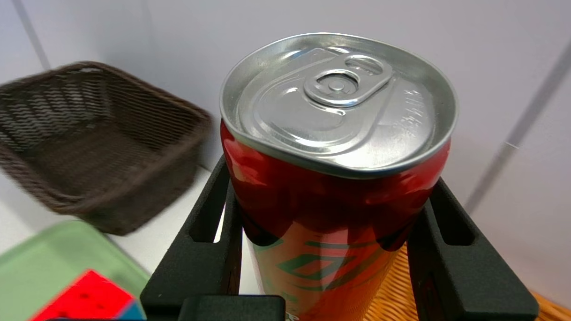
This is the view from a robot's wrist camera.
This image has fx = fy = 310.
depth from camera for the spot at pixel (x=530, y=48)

roughly 19.9 centimeters

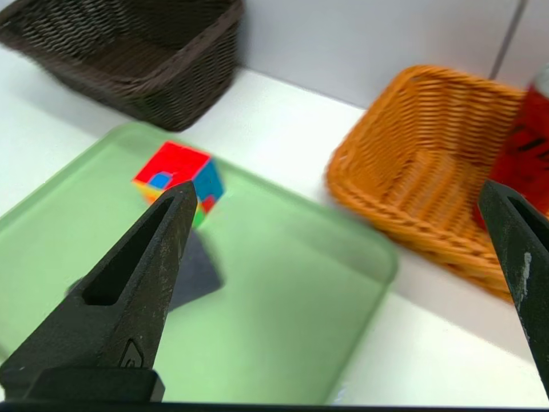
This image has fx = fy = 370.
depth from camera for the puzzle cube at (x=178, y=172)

roughly 35.7 centimeters

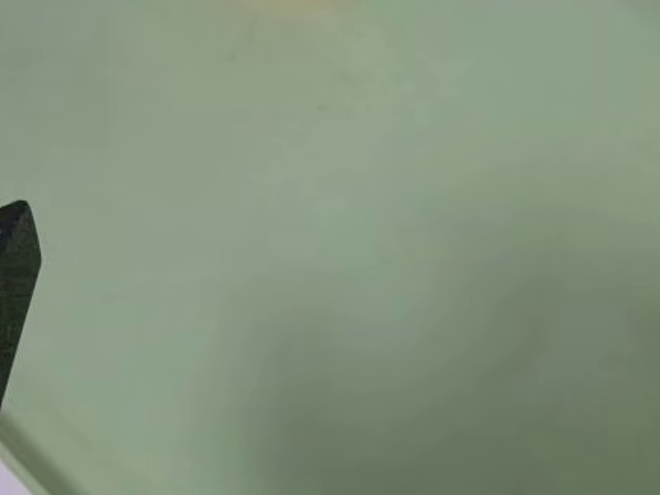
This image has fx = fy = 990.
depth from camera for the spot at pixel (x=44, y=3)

roughly 36.1 centimeters

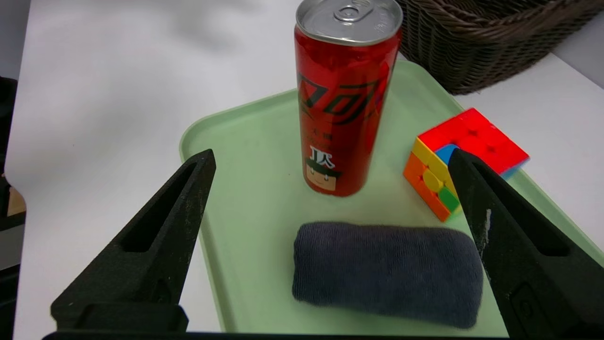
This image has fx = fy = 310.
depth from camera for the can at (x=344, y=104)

roughly 17.0 centimeters

